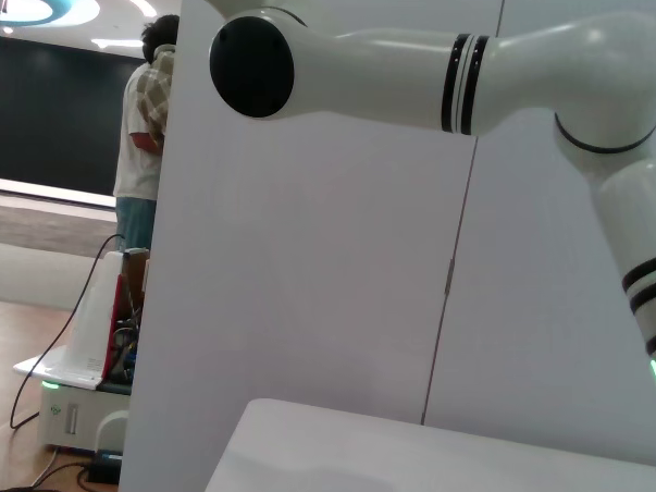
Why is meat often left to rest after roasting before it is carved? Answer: Resting lets the juices settle back into the meat so that fewer run out when it is cut.
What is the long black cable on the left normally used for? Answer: It is normally used to carry electrical power or signals to equipment.
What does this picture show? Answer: A white jointed robot arm with black bands reaches across in front of a pale panelled wall above a white surface, while a person stands in the background on the left near a white machine with cables.
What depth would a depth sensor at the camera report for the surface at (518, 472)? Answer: Its depth is about 67.5cm.
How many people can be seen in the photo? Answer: One person can be seen.
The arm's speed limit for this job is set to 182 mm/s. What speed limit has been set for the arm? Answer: The speed limit is 182 mm/s.
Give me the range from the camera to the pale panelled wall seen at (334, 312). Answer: 78.8cm.
